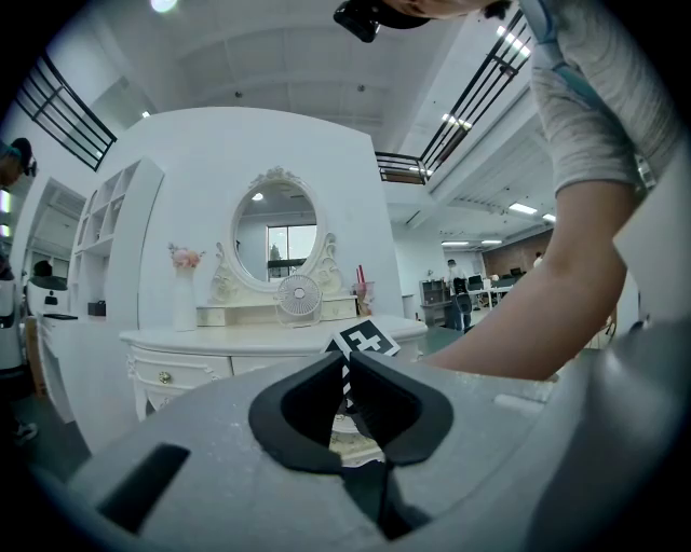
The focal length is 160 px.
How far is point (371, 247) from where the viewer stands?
0.86 metres

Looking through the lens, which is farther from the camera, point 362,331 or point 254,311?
point 254,311

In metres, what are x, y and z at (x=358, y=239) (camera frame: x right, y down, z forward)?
(0.067, -0.179, 0.858)

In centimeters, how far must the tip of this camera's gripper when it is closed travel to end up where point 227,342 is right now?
40.9

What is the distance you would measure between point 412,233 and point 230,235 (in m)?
4.17

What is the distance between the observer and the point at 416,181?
120.23 inches

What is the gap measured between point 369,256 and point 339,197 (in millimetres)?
377

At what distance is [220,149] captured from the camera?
2.646 feet

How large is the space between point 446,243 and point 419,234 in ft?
3.32

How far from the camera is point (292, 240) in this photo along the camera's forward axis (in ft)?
2.76

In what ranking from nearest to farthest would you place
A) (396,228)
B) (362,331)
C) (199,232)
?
(362,331), (199,232), (396,228)

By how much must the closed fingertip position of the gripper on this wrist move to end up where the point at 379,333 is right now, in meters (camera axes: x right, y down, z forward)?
(0.036, 0.027, 0.096)

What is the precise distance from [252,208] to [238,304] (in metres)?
0.55

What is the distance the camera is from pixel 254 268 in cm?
77.6

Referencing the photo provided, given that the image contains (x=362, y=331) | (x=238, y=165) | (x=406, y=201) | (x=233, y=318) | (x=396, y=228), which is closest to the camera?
(x=362, y=331)

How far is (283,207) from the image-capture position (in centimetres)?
85.5

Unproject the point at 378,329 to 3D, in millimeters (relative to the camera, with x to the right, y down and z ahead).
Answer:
(43, 76, 210)

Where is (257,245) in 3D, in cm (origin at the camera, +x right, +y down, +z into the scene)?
(-47.5, -15.0, 80.4)

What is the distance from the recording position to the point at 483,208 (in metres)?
3.11

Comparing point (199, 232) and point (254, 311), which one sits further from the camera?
point (199, 232)

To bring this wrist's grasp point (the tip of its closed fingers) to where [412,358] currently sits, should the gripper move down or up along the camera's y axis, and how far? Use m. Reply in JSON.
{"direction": "down", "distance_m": 0.166}

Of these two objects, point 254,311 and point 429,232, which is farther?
point 429,232

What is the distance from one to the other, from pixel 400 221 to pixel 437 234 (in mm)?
1219

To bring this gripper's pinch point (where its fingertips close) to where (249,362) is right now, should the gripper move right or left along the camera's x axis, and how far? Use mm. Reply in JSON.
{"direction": "left", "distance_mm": 233}

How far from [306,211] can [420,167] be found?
355.5 centimetres

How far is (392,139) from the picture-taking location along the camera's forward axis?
3.84 m

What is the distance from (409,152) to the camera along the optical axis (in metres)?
3.85
